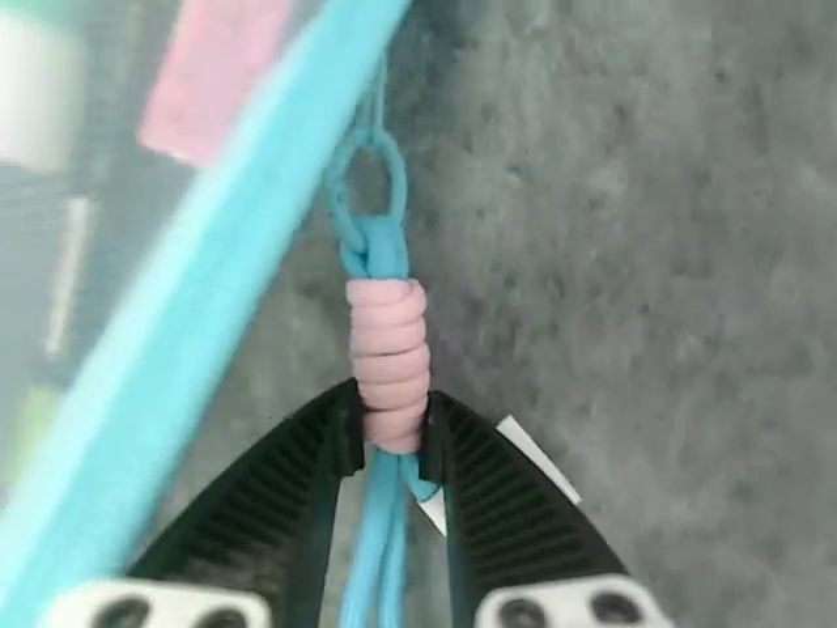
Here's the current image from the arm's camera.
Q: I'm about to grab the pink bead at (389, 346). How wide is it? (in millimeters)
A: Approx. 16 mm
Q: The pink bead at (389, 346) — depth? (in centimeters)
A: Approx. 11.9 cm
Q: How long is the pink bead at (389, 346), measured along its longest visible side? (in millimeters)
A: Approx. 36 mm
